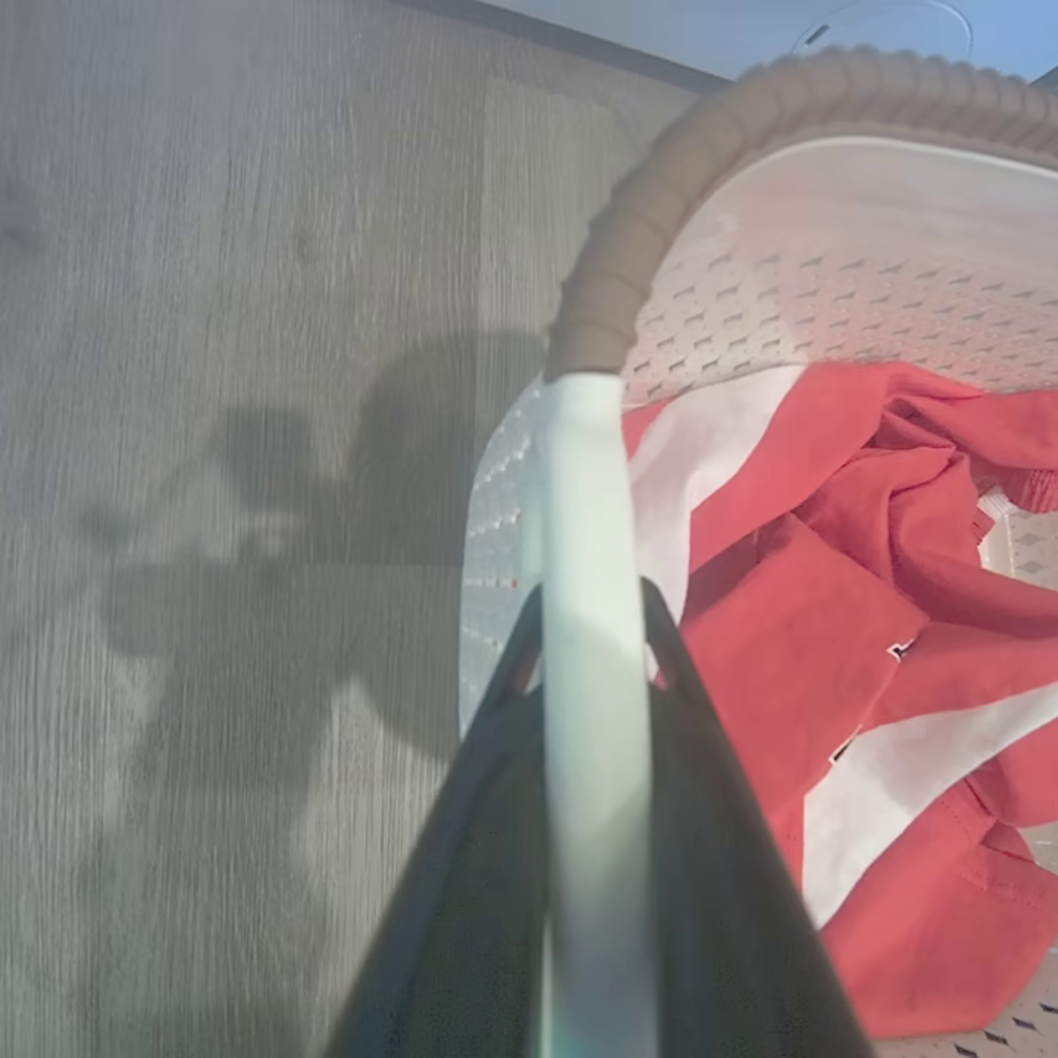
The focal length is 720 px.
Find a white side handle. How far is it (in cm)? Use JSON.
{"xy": [576, 470], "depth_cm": 8.2}
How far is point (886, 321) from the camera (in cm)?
19.9
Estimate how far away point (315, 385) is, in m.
0.397
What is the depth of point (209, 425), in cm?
37.7
